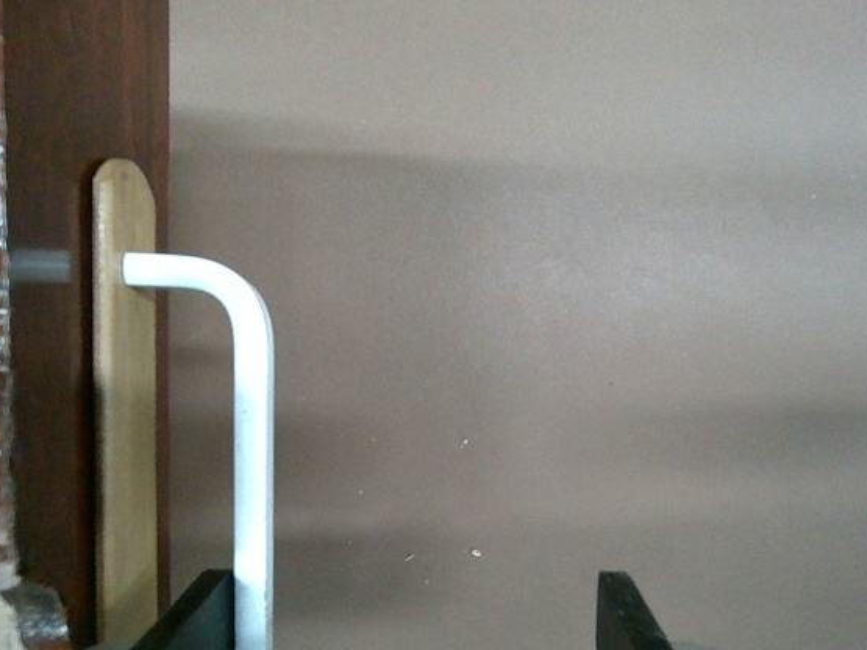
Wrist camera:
> In this wrist-cam shot, is the white bar at 146,269 on the left or the right side of the fingers?
left
> wrist view, fingers at the white bar at 146,269, up or down?
up
> At what distance from the camera does the white bar at 146,269 appear in centimetres? Number only.
13.6
